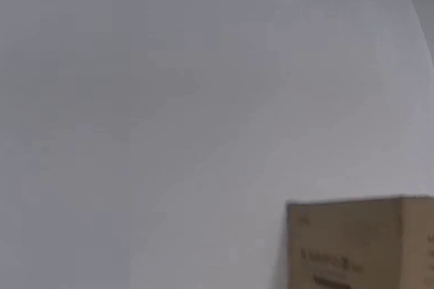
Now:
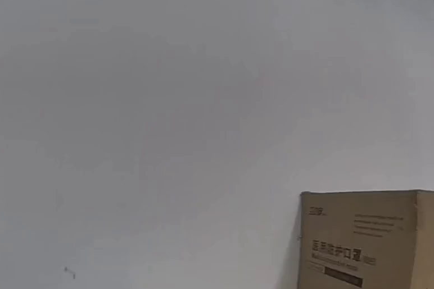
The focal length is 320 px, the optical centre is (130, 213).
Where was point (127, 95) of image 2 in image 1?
[111, 116]
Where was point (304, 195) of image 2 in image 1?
[290, 205]
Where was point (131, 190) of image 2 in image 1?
[118, 211]
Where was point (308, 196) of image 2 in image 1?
[294, 206]
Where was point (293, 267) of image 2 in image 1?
[283, 278]
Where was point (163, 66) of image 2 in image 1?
[145, 85]
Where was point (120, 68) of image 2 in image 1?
[102, 89]
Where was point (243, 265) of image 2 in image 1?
[232, 279]
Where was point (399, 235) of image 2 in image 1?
[386, 242]
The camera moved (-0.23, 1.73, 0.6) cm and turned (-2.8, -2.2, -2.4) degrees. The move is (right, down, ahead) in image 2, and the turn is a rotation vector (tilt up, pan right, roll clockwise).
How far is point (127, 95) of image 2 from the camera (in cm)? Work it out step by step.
Same point in image 1: (111, 116)
Lens distortion: too large to triangulate
Estimated depth: about 115.5 cm
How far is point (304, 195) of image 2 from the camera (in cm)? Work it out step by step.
Same point in image 1: (290, 205)
Lens distortion: too large to triangulate
Estimated depth: about 119.6 cm
